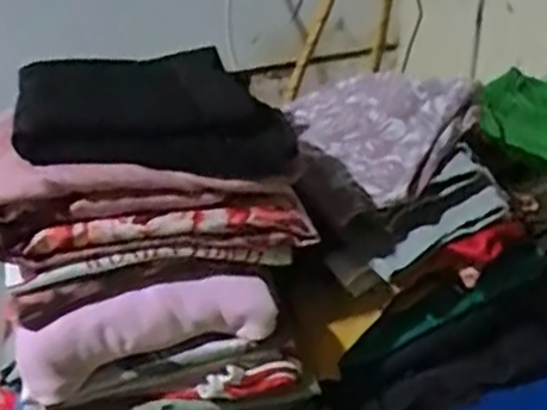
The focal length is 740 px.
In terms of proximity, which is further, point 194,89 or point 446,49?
point 446,49

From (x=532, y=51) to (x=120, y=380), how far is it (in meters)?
0.966

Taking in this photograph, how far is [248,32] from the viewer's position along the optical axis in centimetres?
142.3

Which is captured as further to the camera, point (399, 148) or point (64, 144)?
point (399, 148)

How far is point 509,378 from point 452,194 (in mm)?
189

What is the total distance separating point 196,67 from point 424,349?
341mm

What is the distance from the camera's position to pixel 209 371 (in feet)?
1.932

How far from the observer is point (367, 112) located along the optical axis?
735 mm

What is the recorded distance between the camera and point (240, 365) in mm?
584

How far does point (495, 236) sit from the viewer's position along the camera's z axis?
647mm

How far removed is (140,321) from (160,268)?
0.041 metres

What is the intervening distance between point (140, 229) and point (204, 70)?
234 mm

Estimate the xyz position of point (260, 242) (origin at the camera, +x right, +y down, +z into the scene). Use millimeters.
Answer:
(-10, 29, 570)

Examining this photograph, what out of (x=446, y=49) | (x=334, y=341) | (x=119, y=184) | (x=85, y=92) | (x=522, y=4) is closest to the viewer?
(x=119, y=184)

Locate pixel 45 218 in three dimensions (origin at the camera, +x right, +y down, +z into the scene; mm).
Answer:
(-156, 9, 518)

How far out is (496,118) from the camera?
88.0cm

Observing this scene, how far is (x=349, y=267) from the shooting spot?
0.661m

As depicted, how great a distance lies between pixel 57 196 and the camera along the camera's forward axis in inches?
20.61

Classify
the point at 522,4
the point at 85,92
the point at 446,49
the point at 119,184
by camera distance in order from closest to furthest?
the point at 119,184
the point at 85,92
the point at 446,49
the point at 522,4

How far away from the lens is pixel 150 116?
2.116 feet

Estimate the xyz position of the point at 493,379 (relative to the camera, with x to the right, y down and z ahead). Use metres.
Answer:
(0.210, 0.166, 0.697)

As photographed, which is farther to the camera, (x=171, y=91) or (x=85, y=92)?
(x=171, y=91)

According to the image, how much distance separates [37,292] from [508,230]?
39.7cm
